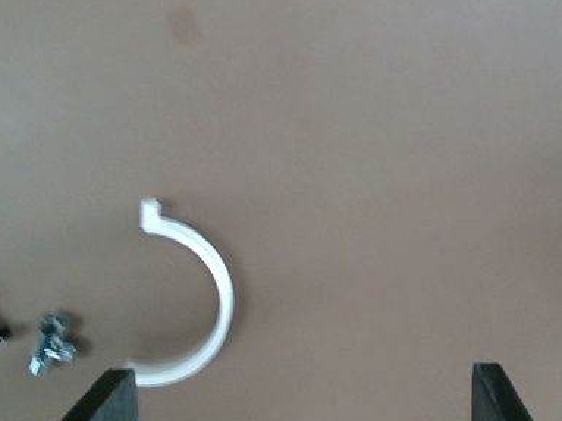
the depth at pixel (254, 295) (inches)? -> Looks like 22.7 in.
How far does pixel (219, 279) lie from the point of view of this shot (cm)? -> Depth: 55.9 cm.
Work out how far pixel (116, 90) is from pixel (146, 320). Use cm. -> 22.6 cm or so.
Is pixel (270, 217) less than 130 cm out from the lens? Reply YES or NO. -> YES
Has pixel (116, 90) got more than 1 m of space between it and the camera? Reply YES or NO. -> NO
